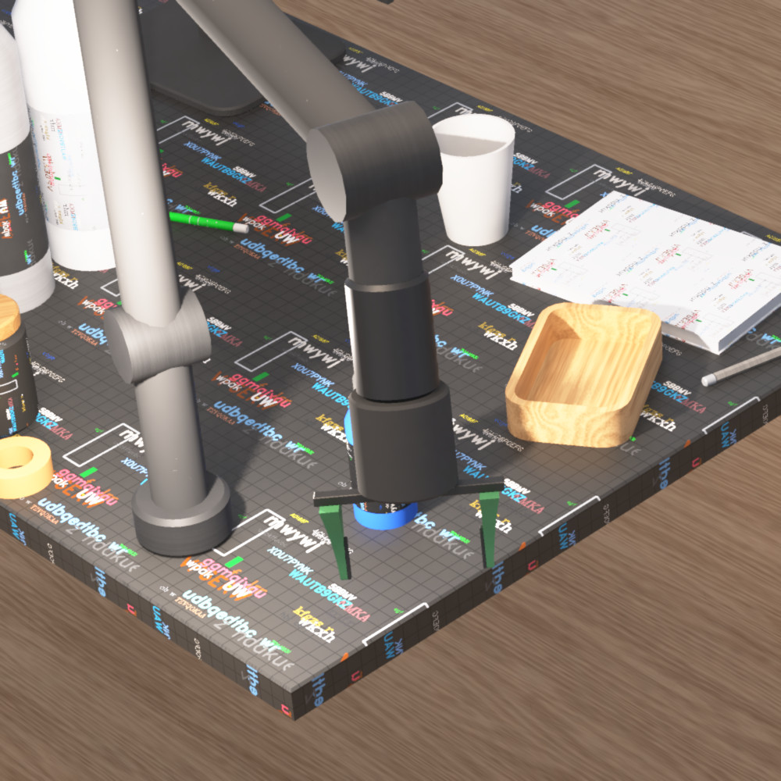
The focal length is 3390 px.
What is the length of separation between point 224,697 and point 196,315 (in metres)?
1.385

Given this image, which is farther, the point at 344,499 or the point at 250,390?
the point at 250,390

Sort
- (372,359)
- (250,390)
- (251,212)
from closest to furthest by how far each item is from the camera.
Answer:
(372,359) < (250,390) < (251,212)

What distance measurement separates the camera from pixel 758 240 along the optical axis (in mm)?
2868

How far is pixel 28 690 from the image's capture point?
12.652 feet

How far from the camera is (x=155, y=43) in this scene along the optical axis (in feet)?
10.725

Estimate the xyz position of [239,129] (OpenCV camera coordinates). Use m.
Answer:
(-0.140, -0.242, 3.133)

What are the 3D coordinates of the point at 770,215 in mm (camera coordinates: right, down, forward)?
(514, -236, 4588)

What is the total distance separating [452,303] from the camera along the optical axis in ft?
9.351

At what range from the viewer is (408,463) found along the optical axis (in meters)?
2.036

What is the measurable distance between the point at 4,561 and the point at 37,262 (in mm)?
1236

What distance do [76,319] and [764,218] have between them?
1880mm

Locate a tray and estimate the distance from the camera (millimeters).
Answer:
(584,375), 2737 millimeters

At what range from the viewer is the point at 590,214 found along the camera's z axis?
9.601ft

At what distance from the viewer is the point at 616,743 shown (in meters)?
3.692

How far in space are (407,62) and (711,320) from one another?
91.45 inches

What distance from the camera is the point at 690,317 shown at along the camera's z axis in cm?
277.6
